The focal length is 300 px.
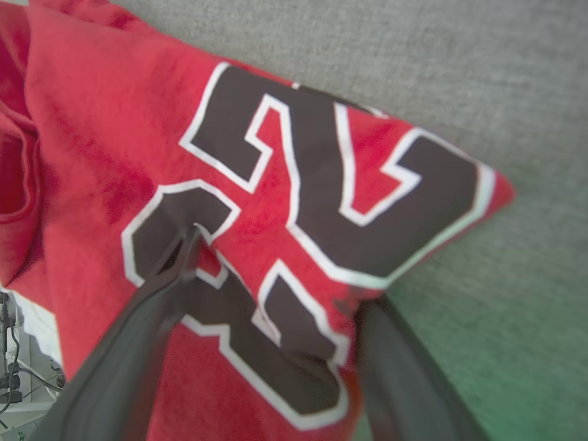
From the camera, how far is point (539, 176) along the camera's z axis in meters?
0.068

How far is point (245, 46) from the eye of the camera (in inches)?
3.97

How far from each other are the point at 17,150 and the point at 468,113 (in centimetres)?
17.9

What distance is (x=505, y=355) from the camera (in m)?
0.076

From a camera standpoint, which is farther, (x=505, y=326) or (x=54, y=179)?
(x=54, y=179)

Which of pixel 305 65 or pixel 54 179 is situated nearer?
pixel 305 65

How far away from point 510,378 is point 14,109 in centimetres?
21.5

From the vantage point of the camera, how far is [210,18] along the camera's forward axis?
4.15 inches

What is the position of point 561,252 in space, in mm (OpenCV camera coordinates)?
(55, 7, 67)

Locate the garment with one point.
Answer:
(110, 123)

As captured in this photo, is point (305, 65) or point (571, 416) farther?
point (305, 65)

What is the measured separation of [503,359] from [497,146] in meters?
0.050

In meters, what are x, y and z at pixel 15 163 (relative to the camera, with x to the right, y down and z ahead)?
(-0.131, -0.027, 0.123)

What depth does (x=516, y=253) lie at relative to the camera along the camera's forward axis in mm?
71

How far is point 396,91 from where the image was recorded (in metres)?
0.082

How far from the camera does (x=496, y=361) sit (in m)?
0.077

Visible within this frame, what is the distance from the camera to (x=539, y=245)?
6.9 cm
